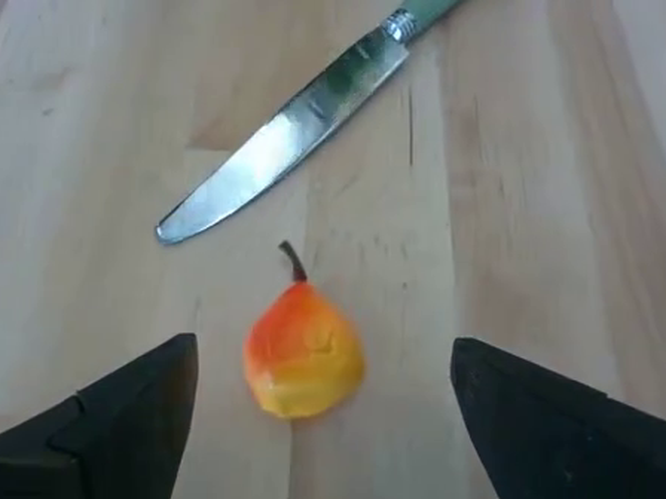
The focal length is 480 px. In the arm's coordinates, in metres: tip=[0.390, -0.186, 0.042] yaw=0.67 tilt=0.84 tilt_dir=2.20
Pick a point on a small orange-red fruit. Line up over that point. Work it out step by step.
Small orange-red fruit: pixel (302, 352)
Going straight down, the gripper lands at: (325, 358)
Gap right in the picture ≈ -0.005 m
Gap up in the picture ≈ 0.002 m
Picture right, in the arm's axes = (cos(yaw), sin(yaw)) = (cos(0.67), sin(0.67)) = (0.784, 0.621)
Picture up, in the arm's axes = (-sin(yaw), cos(yaw)) = (-0.621, 0.784)
Move = gap right · picture right + gap up · picture up = -0.005 · (0.784, 0.621) + 0.002 · (-0.621, 0.784) = (-0.005, -0.002) m
Goal = tip + move = (0.390, -0.186) + (-0.005, -0.002) = (0.385, -0.188) m
Length of the move = √((-0.005)² + (-0.002)²) = 0.005 m
Lined up already (within 0.02 m)? 0.005 < 0.02, so yes
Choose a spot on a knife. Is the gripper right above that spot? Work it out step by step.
Knife: pixel (286, 137)
Going straight down, the gripper lands at: (325, 358)
Gap right in the picture ≈ -0.008 m
Gap up in the picture ≈ 0.084 m
Picture right, in the arm's axes = (cos(yaw), sin(yaw)) = (cos(0.67), sin(0.67)) = (0.784, 0.621)
Picture up, in the arm's axes = (-sin(yaw), cos(yaw)) = (-0.621, 0.784)
Move = gap right · picture right + gap up · picture up = -0.008 · (0.784, 0.621) + 0.084 · (-0.621, 0.784) = (-0.058, 0.061) m
Goal = tip + move = (0.390, -0.186) + (-0.058, 0.061) = (0.332, -0.125) m
Length of the move = √((-0.058)² + 0.061²) = 0.084 m
Lined up (within 0.02 m)? 0.084 ≥ 0.02, so no
